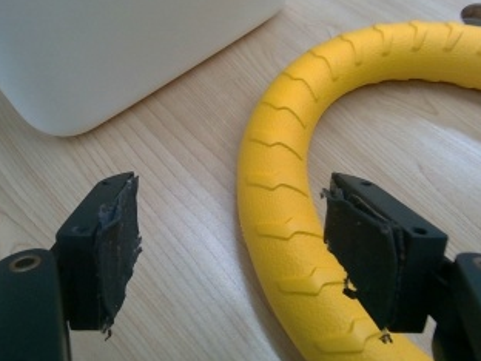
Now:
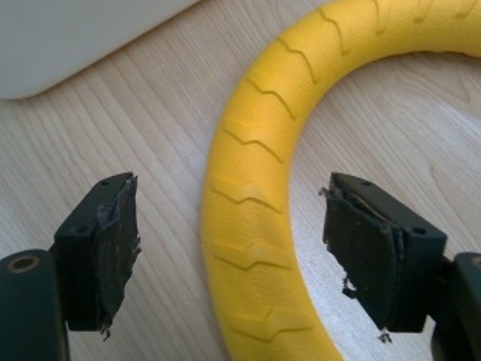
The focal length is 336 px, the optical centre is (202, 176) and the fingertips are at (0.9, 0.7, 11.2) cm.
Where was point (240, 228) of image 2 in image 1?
[277, 208]
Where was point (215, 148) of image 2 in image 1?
[245, 154]
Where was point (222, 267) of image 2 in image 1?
[266, 242]
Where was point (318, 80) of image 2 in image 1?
[318, 100]
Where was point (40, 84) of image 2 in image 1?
[87, 122]
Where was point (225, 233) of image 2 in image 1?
[265, 215]
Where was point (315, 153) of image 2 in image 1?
[322, 161]
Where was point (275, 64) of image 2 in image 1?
[283, 89]
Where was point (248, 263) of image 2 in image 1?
[288, 233]
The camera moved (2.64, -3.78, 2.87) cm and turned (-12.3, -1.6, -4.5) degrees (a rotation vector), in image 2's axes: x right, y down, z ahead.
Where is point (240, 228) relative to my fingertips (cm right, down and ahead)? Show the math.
In image 1: (277, 208)
Lens distortion: small
Without the rotation = (277, 208) rotated by (12.3, 1.6, 4.5) degrees = (287, 142)
Disparity in y = 142 - 228 = -86 px
Pixels from centre = 142 - 176 = -34 px
Depth = (focal length * move down - pixels from centre * move ahead) / disparity = (336 * (-3.78) - (-34) * 2.87) / (-86) = (-1270.08 - (-97.58)) / (-86) = -1172.5 / (-86) = 13.6 cm
Right of the camera = (x - centre x) * depth / focal length = (240 - 202) * 13.6 / 336 = 1.5 cm
Down from the camera = (y - centre y) * depth / focal length = (228 - 176) * 13.6 / 336 = 2.1 cm
From the fingertips = (right, down, depth) - fingertips = (1.5, 2.1, 13.6) - (0.9, 0.7, 11.2) = (0.6, 1.4, 2.4) cm
Between the fingers? no
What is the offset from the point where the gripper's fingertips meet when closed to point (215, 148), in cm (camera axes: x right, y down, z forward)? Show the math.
In image 1: (245, 154)
Lens distortion: small
Without the rotation = (245, 154) rotated by (12.3, 1.6, 4.5) degrees = (261, 83)
Disparity in y = 83 - 148 = -65 px
Pixels from centre = 83 - 176 = -93 px
Depth = (focal length * move down - pixels from centre * move ahead) / disparity = (336 * (-3.78) - (-93) * 2.87) / (-65) = (-1270.08 - (-266.91)) / (-65) = -1003.17 / (-65) = 15.4 cm
Right of the camera = (x - centre x) * depth / focal length = (215 - 202) * 15.4 / 336 = 0.6 cm
Down from the camera = (y - centre y) * depth / focal length = (148 - 176) * 15.4 / 336 = -1.3 cm
From the fingertips = (right, down, depth) - fingertips = (0.6, -1.3, 15.4) - (0.9, 0.7, 11.2) = (-0.3, -2.0, 4.2) cm
Between the fingers? no
